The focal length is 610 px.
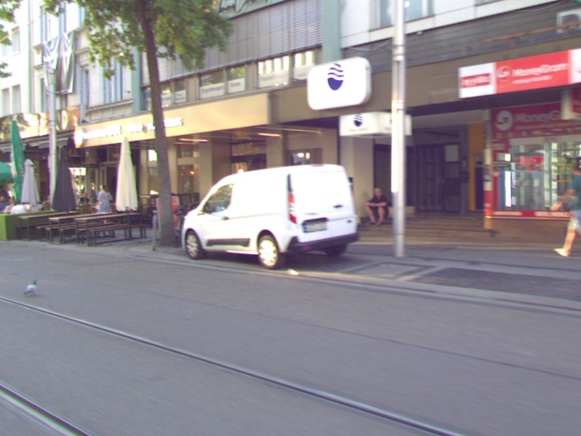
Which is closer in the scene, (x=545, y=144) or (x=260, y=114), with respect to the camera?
(x=545, y=144)

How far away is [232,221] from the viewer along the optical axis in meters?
12.2

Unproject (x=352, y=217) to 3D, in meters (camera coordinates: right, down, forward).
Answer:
(1.22, -0.01, 11.75)

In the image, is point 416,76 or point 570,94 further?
point 416,76

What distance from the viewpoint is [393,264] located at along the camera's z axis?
1071 cm

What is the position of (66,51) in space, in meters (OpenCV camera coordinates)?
(-10.53, -7.78, 30.61)

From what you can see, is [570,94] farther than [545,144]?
No

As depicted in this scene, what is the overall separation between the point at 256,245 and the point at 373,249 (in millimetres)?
2677

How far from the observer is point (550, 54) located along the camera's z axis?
9764mm

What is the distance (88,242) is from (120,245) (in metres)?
2.20

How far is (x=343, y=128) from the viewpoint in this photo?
1714 cm

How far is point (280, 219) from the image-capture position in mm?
11050

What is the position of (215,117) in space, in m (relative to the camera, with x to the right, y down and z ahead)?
(-2.04, -2.71, 17.33)

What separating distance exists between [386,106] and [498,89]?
2756mm

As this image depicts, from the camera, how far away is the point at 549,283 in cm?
818

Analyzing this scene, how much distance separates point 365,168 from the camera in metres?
17.3

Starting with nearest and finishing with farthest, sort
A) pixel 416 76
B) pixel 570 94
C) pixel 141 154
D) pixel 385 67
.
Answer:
1. pixel 570 94
2. pixel 416 76
3. pixel 385 67
4. pixel 141 154

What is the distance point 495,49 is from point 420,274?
14.1 ft

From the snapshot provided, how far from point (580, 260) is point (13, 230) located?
18136 millimetres

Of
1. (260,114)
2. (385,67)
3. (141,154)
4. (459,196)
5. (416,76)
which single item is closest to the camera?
(416,76)

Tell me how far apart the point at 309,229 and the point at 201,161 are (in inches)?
478

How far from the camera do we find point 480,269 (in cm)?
973

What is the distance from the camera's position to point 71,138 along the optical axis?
24.9m
